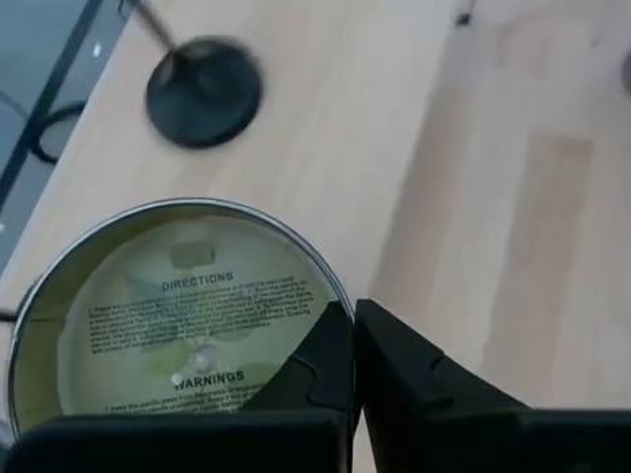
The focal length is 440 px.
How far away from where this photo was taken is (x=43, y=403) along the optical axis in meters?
0.121

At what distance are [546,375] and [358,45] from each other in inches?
10.17

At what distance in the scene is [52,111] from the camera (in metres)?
1.511

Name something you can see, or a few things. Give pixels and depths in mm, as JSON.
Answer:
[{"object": "round candle tin", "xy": [181, 316], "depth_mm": 128}]

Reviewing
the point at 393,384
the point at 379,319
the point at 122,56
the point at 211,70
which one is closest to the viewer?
the point at 393,384

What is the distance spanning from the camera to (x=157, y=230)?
131 mm

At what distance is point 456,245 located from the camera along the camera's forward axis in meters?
0.349

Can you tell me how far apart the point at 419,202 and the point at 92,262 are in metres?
0.282

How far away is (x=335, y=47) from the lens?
0.244 m

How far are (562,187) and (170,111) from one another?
29.7 centimetres

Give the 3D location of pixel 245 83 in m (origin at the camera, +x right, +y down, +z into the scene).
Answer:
(-0.038, -0.083, 0.235)

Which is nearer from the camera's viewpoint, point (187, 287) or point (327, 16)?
point (187, 287)

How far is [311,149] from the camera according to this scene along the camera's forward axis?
229 mm

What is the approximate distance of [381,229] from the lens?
21.1 centimetres

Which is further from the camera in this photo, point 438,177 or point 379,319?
point 438,177

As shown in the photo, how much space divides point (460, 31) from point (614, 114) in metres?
0.147

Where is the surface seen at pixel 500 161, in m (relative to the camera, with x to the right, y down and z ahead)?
(0.152, -0.061, 0.361)

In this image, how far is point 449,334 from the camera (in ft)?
1.086
